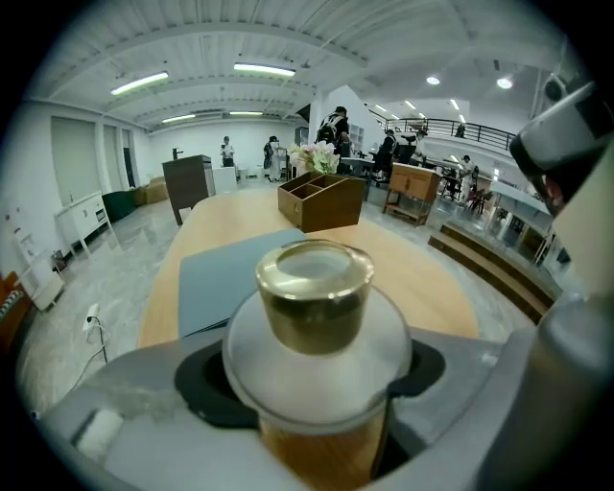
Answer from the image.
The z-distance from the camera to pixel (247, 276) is 16.3 cm.
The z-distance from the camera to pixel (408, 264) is 22.9 cm.
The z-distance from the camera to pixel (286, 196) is 34.6 cm.
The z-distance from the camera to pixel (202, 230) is 29.6 cm.
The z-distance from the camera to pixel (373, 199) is 246.9 cm.
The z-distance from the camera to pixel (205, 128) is 319.3 cm.
